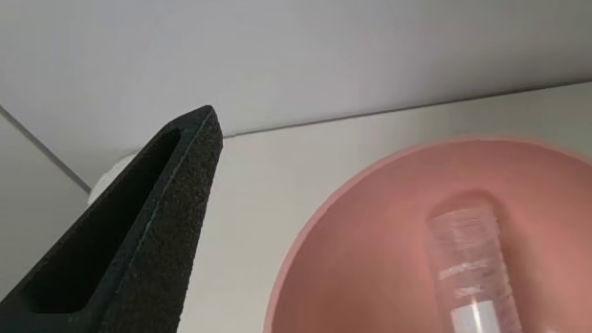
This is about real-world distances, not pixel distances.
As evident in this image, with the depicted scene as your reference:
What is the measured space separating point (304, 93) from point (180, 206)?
0.204 m

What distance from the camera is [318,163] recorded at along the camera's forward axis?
1.042 ft

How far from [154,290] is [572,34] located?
0.253 m

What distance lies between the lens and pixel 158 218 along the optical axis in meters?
0.097

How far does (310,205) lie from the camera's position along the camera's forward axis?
30.8 centimetres

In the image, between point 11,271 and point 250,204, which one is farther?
point 11,271

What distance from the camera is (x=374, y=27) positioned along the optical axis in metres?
0.266

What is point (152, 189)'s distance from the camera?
0.340ft

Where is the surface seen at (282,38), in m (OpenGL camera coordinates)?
(-0.005, 0.055, -0.268)

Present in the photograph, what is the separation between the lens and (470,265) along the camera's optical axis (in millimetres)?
230

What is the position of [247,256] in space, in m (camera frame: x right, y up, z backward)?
(-0.021, -0.042, -0.302)

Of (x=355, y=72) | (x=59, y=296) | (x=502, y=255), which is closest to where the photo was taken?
(x=59, y=296)

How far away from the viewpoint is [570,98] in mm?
309

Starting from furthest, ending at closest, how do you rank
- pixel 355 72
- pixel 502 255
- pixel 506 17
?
pixel 355 72, pixel 506 17, pixel 502 255

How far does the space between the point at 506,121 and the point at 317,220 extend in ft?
0.465

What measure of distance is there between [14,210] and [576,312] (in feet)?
0.998

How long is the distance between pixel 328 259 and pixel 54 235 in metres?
0.238

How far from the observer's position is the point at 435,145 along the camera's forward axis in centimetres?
22.7

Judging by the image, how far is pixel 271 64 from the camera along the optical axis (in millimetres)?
284

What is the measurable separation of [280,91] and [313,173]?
0.045 metres

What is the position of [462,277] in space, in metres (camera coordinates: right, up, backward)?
(0.063, -0.042, -0.227)

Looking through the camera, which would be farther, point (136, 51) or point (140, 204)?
point (136, 51)

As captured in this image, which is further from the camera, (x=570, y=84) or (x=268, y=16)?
(x=570, y=84)
